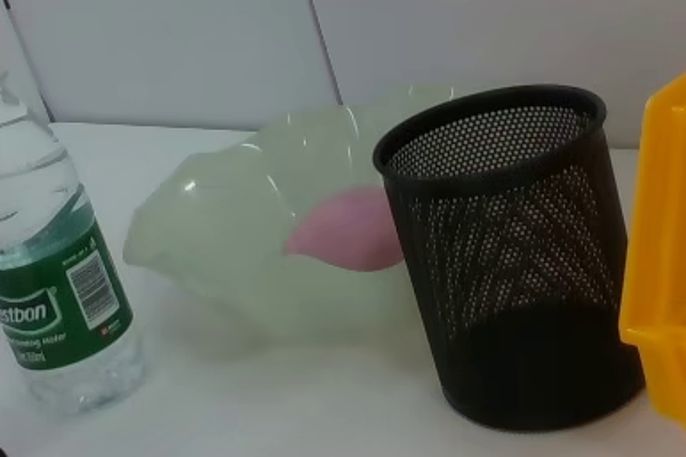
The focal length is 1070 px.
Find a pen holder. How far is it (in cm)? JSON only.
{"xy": [514, 251], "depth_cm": 36.5}
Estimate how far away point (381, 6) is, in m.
0.672
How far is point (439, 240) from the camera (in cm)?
37.6
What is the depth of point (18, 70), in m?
1.045
